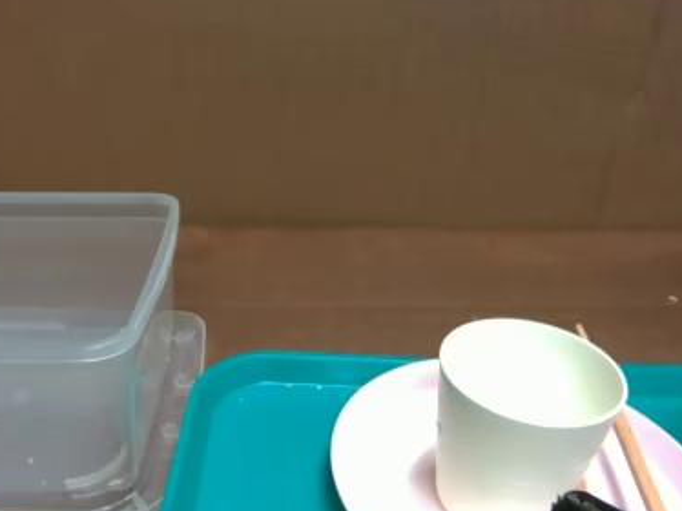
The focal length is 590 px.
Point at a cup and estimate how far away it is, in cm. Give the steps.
Position in the image: (526, 422)
Opposite edges: (439, 425), (608, 430)
Size in the image = √((608 − 439)² + (430 − 425)²) = 169 px
True size ≈ 6.6 cm
Distance = focal length × true size ÷ size in the image = 590 × 6.6 ÷ 169 = 23.0 cm
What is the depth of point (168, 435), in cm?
34.4
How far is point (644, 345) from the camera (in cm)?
43.2
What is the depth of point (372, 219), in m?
0.613
